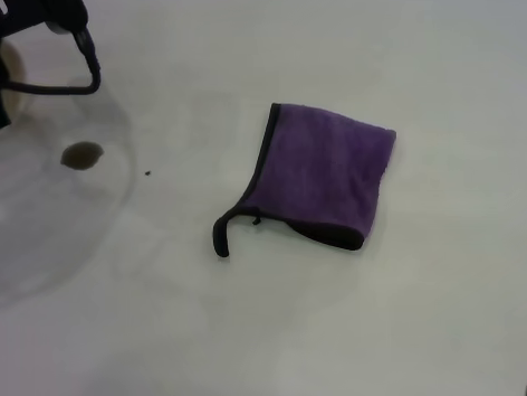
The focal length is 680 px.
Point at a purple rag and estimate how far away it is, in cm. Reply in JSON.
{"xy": [322, 163], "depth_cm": 57.4}
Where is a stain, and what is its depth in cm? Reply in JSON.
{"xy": [80, 157], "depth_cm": 57.8}
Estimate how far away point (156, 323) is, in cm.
50.4
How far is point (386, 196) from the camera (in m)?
0.570
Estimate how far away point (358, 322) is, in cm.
50.9
